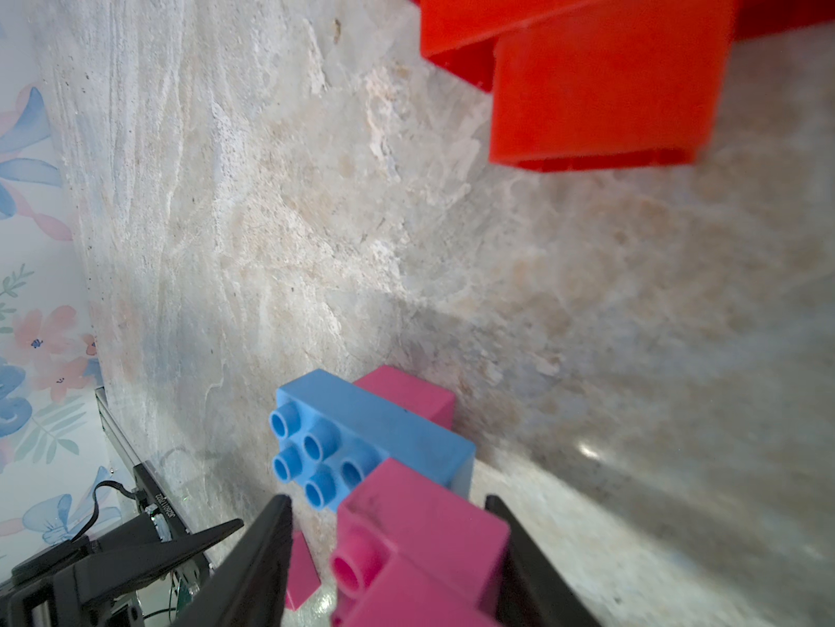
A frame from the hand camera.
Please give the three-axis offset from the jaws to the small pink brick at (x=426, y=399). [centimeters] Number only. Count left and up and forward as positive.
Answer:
[-1.0, 1.2, 3.0]
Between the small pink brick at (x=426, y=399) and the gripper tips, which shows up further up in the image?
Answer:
the small pink brick at (x=426, y=399)
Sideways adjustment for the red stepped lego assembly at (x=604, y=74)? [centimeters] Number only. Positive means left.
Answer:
-3.1
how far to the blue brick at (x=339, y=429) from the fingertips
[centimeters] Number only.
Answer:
2.6
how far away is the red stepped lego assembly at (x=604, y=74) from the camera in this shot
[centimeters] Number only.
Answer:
5.2
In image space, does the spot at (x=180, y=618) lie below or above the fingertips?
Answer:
below
